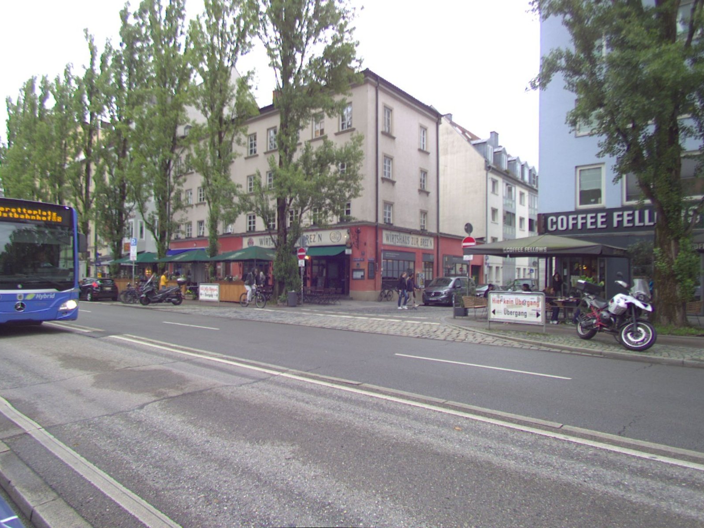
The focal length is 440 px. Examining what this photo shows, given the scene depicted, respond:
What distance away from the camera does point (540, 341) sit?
1026cm

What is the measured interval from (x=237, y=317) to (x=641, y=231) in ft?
53.9

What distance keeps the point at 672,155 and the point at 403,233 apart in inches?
748

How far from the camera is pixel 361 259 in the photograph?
27049mm

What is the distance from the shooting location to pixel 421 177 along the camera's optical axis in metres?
32.7

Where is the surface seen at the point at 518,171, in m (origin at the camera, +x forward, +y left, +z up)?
(50.41, -18.47, 10.05)

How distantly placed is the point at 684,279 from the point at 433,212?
2187 cm

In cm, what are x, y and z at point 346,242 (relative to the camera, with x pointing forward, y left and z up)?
(2790, 39, 133)

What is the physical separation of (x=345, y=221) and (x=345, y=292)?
4396 millimetres

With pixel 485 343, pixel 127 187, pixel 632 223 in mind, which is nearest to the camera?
pixel 485 343

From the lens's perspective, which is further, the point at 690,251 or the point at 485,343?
the point at 690,251

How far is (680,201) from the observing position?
12.7 m

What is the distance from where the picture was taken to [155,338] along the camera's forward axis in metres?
9.95

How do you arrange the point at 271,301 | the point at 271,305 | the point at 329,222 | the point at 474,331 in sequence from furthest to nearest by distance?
1. the point at 329,222
2. the point at 271,301
3. the point at 271,305
4. the point at 474,331

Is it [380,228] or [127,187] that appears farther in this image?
[127,187]

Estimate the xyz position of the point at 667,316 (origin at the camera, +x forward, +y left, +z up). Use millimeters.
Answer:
(12883, -8760, -1405)

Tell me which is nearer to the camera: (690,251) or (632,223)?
(690,251)

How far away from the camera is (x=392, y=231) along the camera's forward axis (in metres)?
29.1

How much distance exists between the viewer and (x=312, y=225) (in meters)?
29.8

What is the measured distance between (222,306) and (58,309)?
12170mm

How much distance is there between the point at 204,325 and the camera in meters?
13.3

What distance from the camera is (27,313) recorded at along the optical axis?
929cm

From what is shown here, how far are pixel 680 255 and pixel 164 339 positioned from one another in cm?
1377
